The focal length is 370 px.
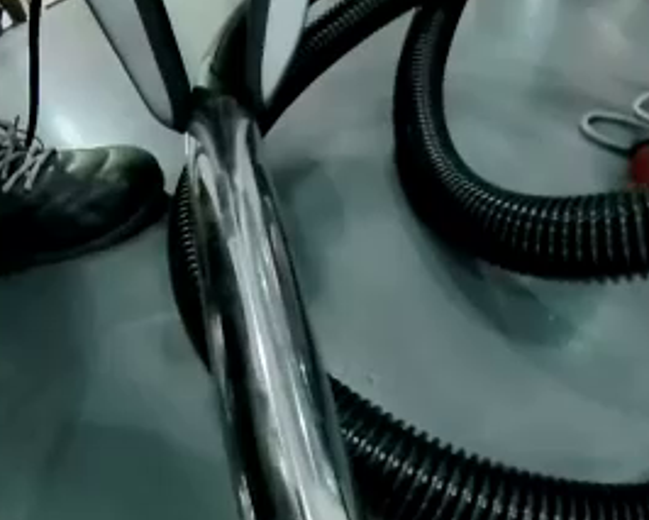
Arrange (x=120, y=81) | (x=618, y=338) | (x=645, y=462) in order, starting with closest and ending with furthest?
(x=645, y=462) → (x=618, y=338) → (x=120, y=81)

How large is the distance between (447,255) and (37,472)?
0.895ft

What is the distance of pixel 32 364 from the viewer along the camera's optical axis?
0.637ft

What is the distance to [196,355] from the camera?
191mm

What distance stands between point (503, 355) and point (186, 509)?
178 mm

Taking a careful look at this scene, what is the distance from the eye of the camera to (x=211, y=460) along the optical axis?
0.151 m

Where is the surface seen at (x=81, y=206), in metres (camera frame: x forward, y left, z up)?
(0.249, 0.175, 0.047)

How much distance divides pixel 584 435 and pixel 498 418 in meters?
0.047

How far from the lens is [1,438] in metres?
0.162

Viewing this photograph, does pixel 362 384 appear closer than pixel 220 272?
No

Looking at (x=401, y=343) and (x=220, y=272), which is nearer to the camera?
(x=220, y=272)

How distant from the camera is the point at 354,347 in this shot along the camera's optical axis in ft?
0.618

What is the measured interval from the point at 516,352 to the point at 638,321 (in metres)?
0.093

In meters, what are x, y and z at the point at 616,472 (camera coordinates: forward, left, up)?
(0.131, -0.145, -0.094)

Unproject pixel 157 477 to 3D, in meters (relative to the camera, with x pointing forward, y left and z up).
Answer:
(0.146, 0.082, -0.100)

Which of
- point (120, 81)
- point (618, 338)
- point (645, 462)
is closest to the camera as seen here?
point (645, 462)

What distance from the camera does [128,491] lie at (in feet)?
0.464

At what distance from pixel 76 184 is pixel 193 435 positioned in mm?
209

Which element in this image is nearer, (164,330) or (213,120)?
(213,120)

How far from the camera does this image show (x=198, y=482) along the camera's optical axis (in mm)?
144

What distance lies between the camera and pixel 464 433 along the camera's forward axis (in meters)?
0.153

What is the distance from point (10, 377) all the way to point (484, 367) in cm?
29.0

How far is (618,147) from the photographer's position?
0.306 metres
